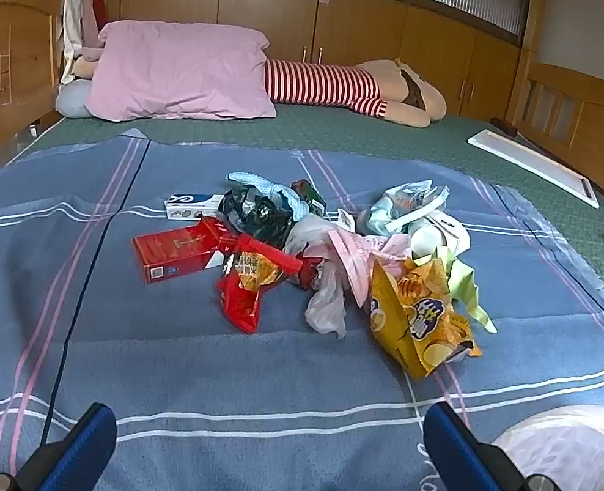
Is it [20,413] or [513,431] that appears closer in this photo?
[20,413]

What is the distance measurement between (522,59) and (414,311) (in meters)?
1.88

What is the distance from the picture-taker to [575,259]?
1.821ft

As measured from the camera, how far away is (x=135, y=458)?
7.73 inches

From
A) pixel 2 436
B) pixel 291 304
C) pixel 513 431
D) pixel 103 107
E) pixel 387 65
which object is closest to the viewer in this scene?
pixel 2 436

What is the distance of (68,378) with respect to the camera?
9.24 inches

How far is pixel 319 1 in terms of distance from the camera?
128.6cm

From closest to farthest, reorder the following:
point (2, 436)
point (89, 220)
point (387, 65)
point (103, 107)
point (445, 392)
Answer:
point (2, 436) → point (445, 392) → point (89, 220) → point (103, 107) → point (387, 65)

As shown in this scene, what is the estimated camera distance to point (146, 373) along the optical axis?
255mm

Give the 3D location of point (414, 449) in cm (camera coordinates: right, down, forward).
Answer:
(8.9, 15.0, 24.6)

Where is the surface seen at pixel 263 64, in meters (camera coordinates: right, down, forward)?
(-0.105, -0.555, 1.048)

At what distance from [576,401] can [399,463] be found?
0.23 m

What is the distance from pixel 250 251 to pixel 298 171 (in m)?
0.33

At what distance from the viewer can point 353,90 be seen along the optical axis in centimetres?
115.1

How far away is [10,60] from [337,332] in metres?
0.91

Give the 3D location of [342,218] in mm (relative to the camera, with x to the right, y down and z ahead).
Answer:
(49, -33, 451)

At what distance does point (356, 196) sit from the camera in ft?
1.91

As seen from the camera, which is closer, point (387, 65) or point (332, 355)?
point (332, 355)

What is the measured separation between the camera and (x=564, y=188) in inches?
39.01

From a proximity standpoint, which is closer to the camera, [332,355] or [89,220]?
[332,355]

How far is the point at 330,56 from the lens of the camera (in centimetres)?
142.0

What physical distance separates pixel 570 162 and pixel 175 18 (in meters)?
1.70

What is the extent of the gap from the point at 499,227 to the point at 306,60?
1136 millimetres
